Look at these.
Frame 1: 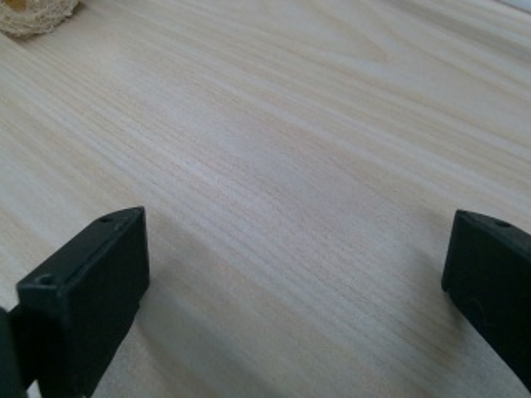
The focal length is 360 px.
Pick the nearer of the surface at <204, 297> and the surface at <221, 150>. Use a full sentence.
Between the surface at <204, 297> and the surface at <221, 150>, the one more in the foreground is the surface at <204, 297>.
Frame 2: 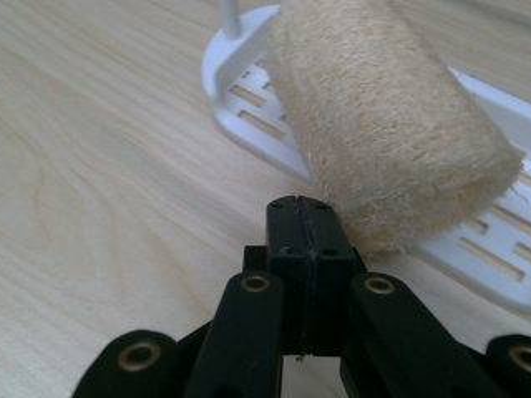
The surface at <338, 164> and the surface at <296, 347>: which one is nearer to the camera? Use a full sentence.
Out of the surface at <338, 164> and the surface at <296, 347>, closest to the camera is the surface at <296, 347>.
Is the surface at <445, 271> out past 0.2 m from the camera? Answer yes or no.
no
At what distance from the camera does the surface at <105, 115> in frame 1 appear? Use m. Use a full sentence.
The depth of the surface at <105, 115> in frame 1 is 0.13 m.
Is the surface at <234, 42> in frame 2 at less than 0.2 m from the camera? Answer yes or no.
yes
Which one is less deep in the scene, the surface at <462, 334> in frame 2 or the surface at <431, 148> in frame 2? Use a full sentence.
Depth-wise, of the surface at <462, 334> in frame 2 and the surface at <431, 148> in frame 2, the nearer is the surface at <431, 148> in frame 2.
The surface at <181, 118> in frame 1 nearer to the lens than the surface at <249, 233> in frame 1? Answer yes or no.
no
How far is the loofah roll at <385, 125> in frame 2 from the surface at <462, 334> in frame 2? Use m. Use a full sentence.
A straight line from the loofah roll at <385, 125> in frame 2 to the surface at <462, 334> in frame 2 would be 0.07 m long.
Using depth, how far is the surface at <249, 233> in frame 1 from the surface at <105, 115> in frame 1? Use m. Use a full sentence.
The surface at <105, 115> in frame 1 lies at a distance from the surface at <249, 233> in frame 1 of about 0.07 m.
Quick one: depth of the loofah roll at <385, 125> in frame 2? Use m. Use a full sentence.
The camera sees the loofah roll at <385, 125> in frame 2 at a depth of 0.09 m.
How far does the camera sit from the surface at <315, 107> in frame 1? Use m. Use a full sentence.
The surface at <315, 107> in frame 1 is at a depth of 0.13 m.
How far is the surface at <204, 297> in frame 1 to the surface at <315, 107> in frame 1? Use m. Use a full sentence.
Measured point to point, the surface at <204, 297> in frame 1 and the surface at <315, 107> in frame 1 are 0.08 m apart.
